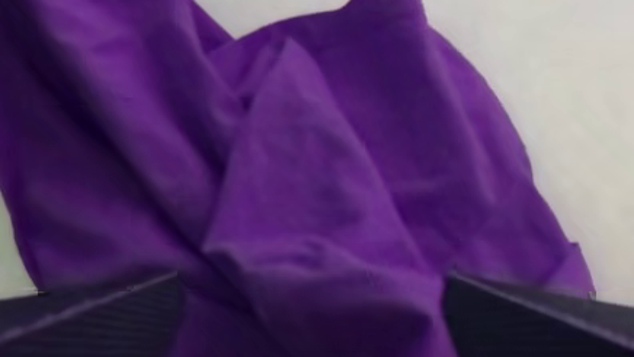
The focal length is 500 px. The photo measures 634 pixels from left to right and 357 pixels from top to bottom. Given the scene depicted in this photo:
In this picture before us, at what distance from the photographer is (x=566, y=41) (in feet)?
0.85

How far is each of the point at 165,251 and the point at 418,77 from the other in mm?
121

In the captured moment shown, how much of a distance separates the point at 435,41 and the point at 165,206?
0.437ft

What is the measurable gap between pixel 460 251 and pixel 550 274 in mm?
44

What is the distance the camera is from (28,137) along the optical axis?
0.590 ft

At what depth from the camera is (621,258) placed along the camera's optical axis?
0.746ft

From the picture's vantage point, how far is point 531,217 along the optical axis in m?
0.20

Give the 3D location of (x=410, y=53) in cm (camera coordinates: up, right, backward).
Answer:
(5.2, 3.9, -20.0)

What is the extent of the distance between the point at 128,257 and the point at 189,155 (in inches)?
1.72

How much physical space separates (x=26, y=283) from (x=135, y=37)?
15.1 centimetres

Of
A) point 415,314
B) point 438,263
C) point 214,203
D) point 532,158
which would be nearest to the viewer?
point 415,314

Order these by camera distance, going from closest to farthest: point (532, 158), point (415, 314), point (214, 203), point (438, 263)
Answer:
point (415, 314), point (214, 203), point (438, 263), point (532, 158)

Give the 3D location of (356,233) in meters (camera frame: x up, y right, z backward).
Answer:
(-0.018, 0.013, -0.166)

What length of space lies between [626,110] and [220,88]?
8.84 inches

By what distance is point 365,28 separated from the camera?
20.7cm

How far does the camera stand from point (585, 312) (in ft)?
0.22

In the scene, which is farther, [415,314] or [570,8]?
[570,8]

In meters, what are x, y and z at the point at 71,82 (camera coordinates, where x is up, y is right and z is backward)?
(0.035, -0.092, -0.169)

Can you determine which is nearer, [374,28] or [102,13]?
[102,13]

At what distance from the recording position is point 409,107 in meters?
0.20

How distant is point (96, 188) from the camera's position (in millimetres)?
176

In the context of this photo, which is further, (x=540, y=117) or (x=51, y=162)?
(x=540, y=117)

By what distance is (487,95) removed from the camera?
221mm
